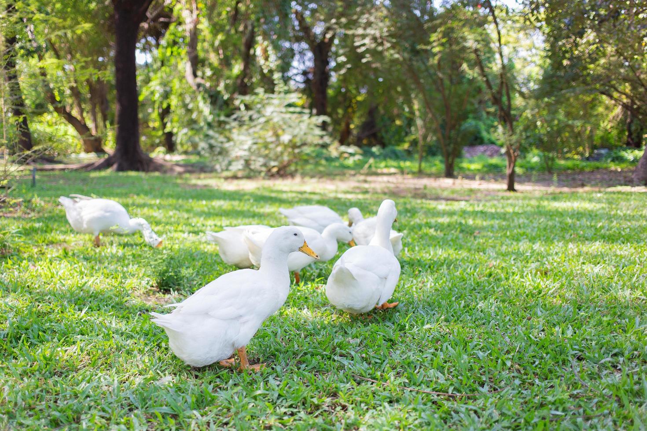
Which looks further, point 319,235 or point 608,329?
point 319,235

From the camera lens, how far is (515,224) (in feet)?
20.7

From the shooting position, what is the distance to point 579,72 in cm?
1004

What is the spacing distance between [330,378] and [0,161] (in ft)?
14.3

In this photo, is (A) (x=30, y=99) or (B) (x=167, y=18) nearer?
(A) (x=30, y=99)

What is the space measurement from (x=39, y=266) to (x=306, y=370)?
113 inches

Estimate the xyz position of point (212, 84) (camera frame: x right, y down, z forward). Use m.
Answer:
(-4.20, -4.94, 17.44)

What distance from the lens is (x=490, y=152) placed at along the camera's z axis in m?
22.9

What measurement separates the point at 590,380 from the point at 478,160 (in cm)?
1823

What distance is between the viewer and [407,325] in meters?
3.05

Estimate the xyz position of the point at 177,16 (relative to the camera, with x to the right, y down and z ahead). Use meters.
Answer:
(-5.70, -7.79, 18.03)

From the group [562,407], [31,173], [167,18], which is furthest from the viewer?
[167,18]

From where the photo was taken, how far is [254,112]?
1333cm

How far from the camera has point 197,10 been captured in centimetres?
1695

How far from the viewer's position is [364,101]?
23.0 metres

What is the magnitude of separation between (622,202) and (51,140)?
8.67m

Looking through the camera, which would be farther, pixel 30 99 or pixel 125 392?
pixel 30 99

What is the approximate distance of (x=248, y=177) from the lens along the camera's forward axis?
13.6 meters

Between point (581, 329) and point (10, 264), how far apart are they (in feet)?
14.9

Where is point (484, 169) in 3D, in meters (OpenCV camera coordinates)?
(6.14, -1.77, 17.64)

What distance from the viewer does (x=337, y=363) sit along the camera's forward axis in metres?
2.62

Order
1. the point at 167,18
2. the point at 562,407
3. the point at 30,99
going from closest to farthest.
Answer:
the point at 562,407, the point at 30,99, the point at 167,18

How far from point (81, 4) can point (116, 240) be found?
1348 cm
